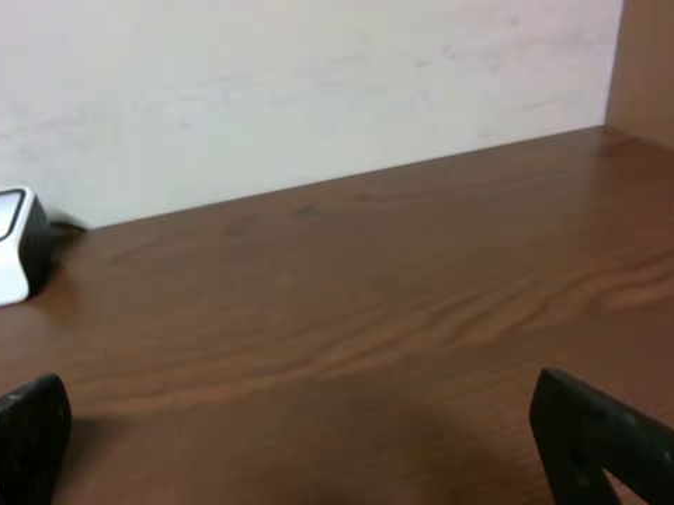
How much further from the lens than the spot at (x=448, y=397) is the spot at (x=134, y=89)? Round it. 21 cm
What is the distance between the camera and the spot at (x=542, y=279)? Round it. 39 cm
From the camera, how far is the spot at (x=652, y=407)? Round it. 28 cm
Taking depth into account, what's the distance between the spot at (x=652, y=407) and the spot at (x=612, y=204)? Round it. 27 cm
